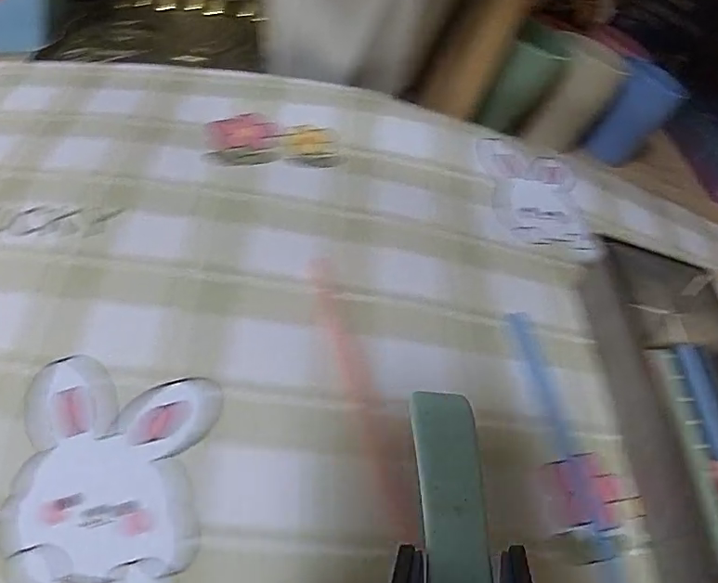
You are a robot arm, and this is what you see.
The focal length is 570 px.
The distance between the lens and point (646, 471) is 228 mm.
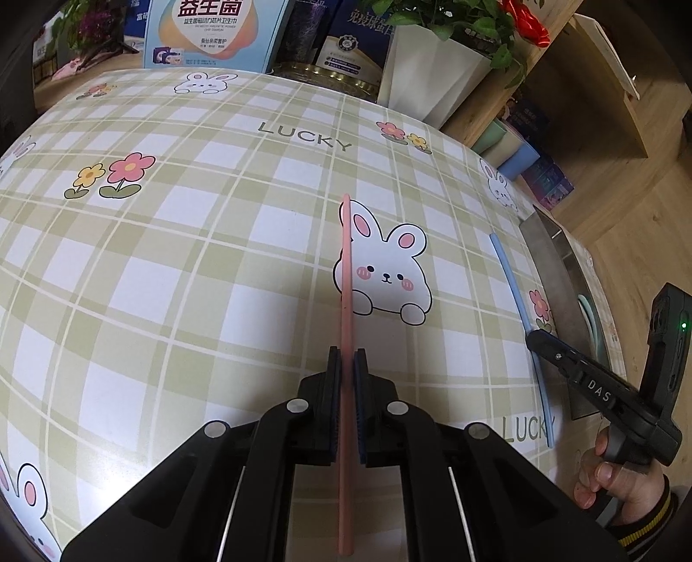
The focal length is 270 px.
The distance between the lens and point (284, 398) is 112 mm.
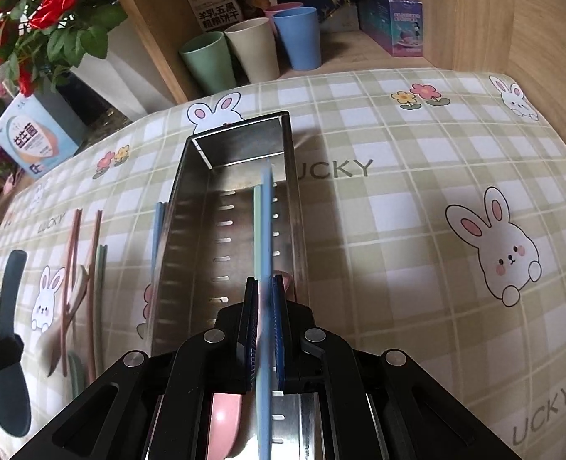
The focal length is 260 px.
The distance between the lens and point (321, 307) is 154 mm.
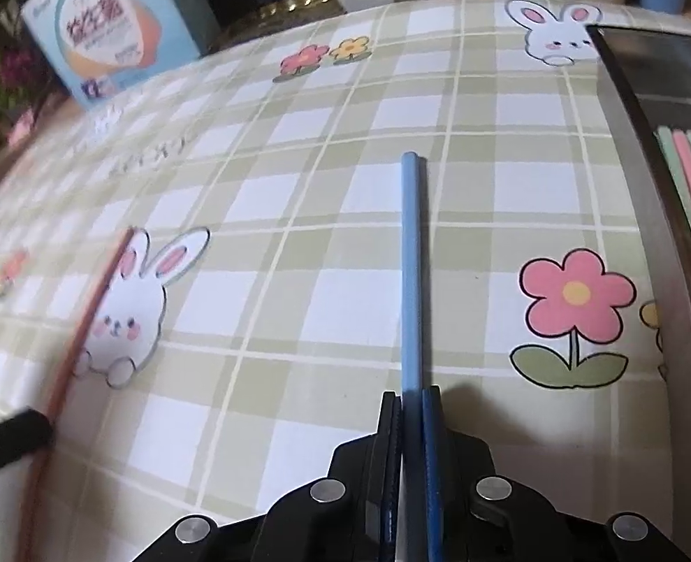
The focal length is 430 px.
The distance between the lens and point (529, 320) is 130 mm.
